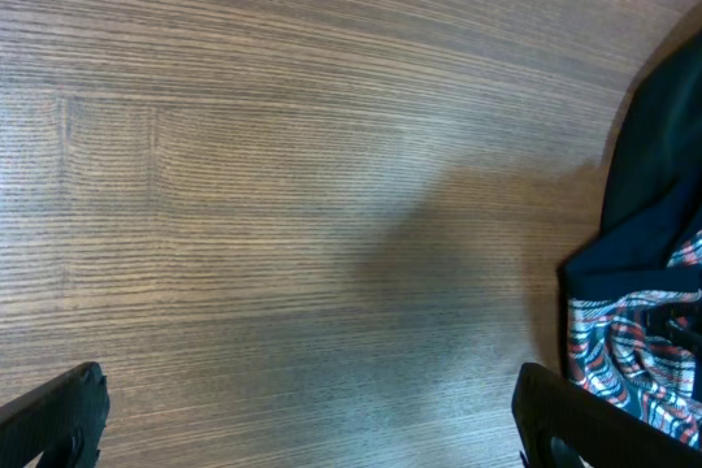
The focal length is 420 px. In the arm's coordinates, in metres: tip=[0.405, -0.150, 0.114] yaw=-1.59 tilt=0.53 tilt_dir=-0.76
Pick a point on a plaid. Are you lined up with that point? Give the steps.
Plaid: at (629, 365)
Where the gripper would land: (220, 283)
Gap right in the picture ≈ 0.297 m
Gap up in the picture ≈ -0.077 m
Picture right, in the arm's axes = (cos(yaw), sin(yaw)) = (cos(-1.59), sin(-1.59)) = (-0.019, -1.000)
Picture up, in the arm's axes = (-sin(yaw), cos(yaw)) = (1.000, -0.019)
Move = gap right × picture right + gap up × picture up = 0.297 × (-0.019, -1.000) + (-0.077) × (1.000, -0.019) = (-0.083, -0.296) m
Target = tip + move = (0.405, -0.150) + (-0.083, -0.296) = (0.322, -0.446) m
Distance to move = √((-0.083)² + (-0.296)²) = 0.307 m
Lined up (within 0.02 m)? 0.307 ≥ 0.02, so no
